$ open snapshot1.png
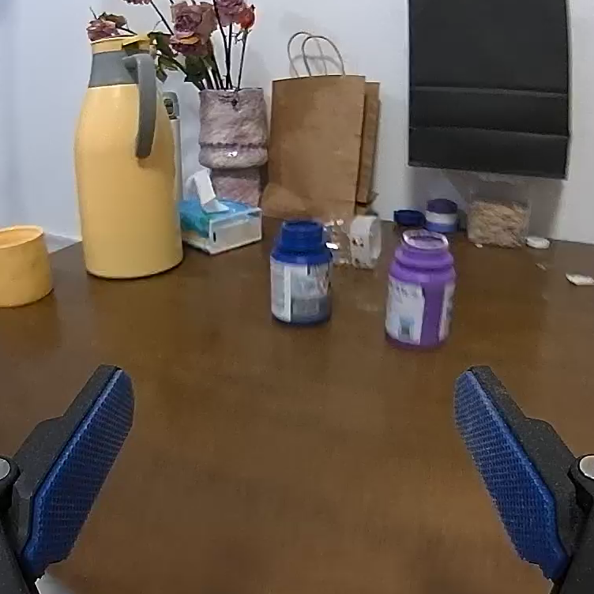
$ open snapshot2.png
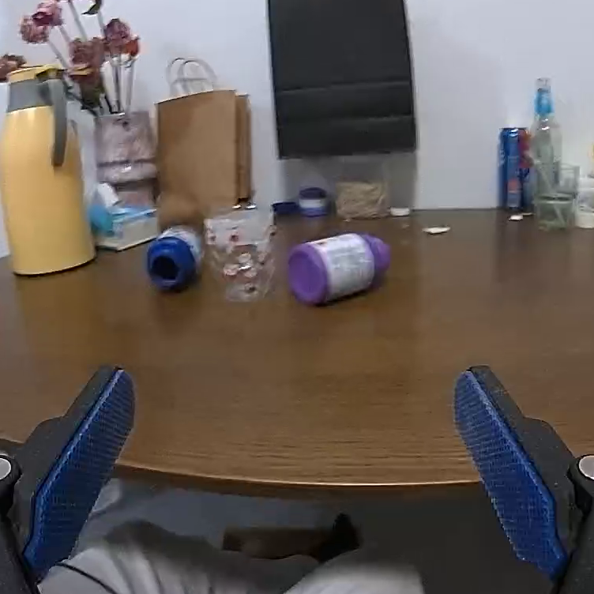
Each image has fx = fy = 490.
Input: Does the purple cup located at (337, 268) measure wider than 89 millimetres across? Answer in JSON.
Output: {"result": false}
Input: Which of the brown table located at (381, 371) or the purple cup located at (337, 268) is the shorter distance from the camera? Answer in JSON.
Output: {"result": "brown table"}
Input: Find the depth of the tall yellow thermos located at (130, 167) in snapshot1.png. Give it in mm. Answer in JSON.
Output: {"result_mm": 563}
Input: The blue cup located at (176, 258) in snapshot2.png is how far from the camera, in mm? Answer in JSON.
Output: {"result_mm": 551}
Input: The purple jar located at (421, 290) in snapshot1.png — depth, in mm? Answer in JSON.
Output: {"result_mm": 416}
